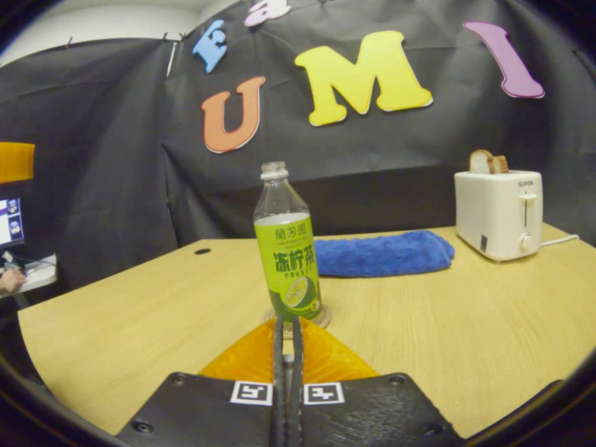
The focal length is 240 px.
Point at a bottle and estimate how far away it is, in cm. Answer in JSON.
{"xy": [281, 215], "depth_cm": 23.9}
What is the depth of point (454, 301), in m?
0.250
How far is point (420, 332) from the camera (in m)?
0.216
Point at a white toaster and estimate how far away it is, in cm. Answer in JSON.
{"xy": [481, 218], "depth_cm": 32.7}
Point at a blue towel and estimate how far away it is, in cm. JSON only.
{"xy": [409, 253], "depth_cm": 42.1}
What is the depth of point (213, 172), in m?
0.851
